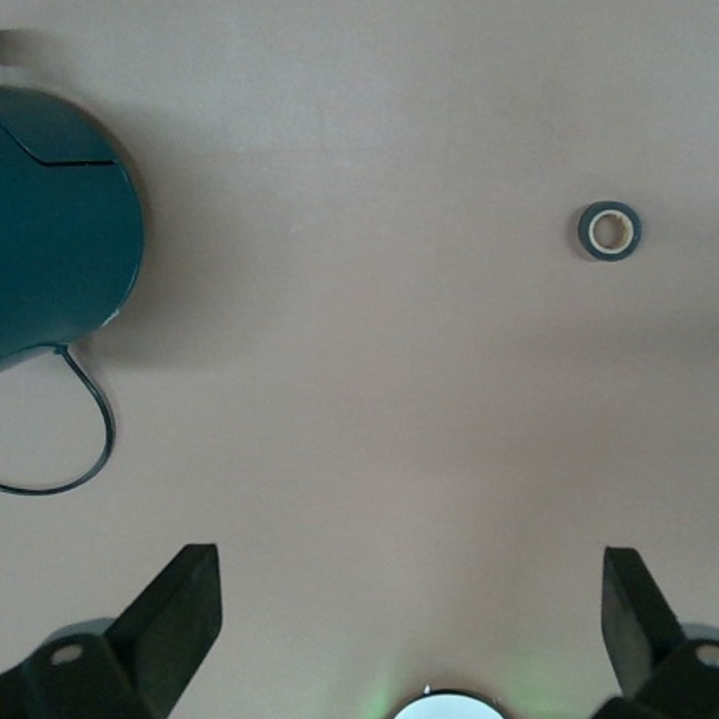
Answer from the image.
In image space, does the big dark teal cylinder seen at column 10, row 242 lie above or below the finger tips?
Above.

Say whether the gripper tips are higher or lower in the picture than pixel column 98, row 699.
Higher.

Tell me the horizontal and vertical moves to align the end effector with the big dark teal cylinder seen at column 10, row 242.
28 cm left, 10 cm up.

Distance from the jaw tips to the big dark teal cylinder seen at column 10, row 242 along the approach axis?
27 cm.

